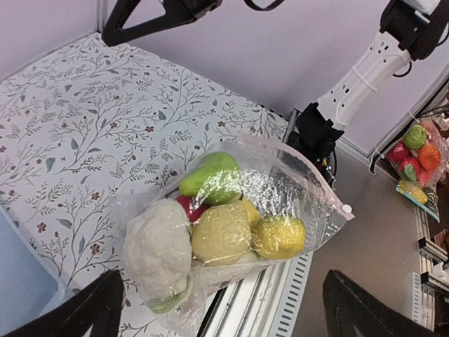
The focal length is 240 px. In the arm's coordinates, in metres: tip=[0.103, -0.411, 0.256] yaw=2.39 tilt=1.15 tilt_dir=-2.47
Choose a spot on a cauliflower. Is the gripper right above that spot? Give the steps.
Cauliflower: at (156, 256)
Going straight down, the gripper lands at: (172, 310)
Gap right in the picture ≈ -0.025 m
Gap up in the picture ≈ 0.049 m
Picture right, in the arm's axes = (cos(yaw), sin(yaw)) = (cos(2.39), sin(2.39)) = (-0.731, 0.683)
Picture up, in the arm's axes = (-sin(yaw), cos(yaw)) = (-0.683, -0.731)
Move = gap right × picture right + gap up × picture up = -0.025 × (-0.731, 0.683) + 0.049 × (-0.683, -0.731) = (-0.015, -0.053) m
Goal = tip + move = (0.103, -0.411) + (-0.015, -0.053) = (0.088, -0.464) m
Distance to move = √((-0.015)² + (-0.053)²) = 0.055 m
Lined up (within 0.02 m)? 0.055 ≥ 0.02, so no
